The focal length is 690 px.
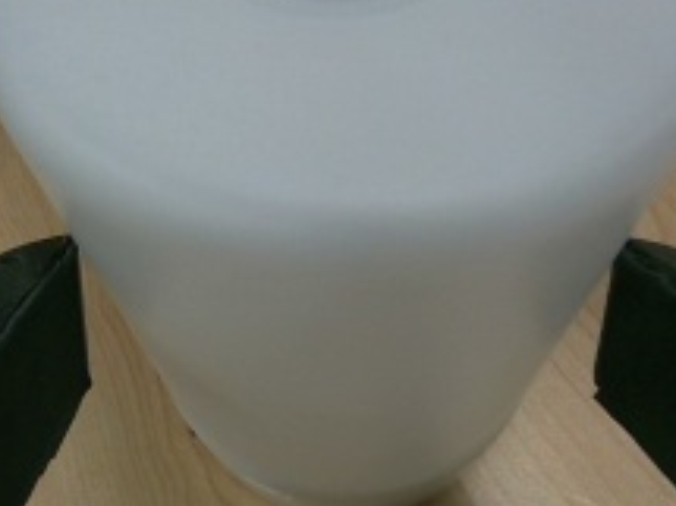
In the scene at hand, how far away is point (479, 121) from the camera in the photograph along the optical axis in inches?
2.44

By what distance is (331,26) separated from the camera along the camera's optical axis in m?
0.066

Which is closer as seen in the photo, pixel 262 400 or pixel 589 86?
pixel 589 86

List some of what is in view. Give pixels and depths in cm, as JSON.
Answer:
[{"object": "white container", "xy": [356, 168], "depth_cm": 6.0}]

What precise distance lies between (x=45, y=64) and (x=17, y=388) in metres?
0.035

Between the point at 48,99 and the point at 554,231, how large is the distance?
0.167ft

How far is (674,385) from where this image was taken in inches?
3.35

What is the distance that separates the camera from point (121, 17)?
0.218 ft

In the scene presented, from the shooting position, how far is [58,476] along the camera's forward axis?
0.527 feet

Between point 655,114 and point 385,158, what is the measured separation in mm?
25

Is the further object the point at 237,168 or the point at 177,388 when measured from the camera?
the point at 177,388

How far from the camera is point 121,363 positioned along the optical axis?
0.175m

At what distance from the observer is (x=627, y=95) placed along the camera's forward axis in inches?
2.51

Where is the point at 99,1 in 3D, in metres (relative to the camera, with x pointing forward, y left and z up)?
(0.068, 0.025, 0.026)

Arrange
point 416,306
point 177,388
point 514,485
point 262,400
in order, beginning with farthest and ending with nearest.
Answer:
1. point 514,485
2. point 177,388
3. point 262,400
4. point 416,306

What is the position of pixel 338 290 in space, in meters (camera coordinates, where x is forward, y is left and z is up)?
(0.065, 0.000, -0.004)

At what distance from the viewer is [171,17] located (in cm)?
6.6

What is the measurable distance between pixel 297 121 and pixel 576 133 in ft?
0.082
